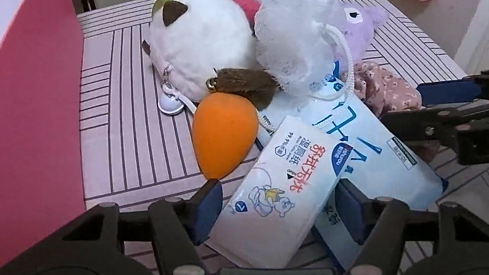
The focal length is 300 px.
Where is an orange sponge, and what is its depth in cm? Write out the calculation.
Position in the image: (226, 119)
Edges: (191, 132), (254, 141)
Span in the image = sqrt((254 - 191)^2 + (141 - 132)^2) = 64 px
Real span: about 3.6 cm
Depth = focal length * real span / span in the image = 300 * 3.6 / 64 = 16.9 cm
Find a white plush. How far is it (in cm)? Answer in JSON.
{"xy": [210, 39], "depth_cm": 17.6}
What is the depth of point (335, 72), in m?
0.18
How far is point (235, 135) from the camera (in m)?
0.16
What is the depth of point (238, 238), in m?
0.13
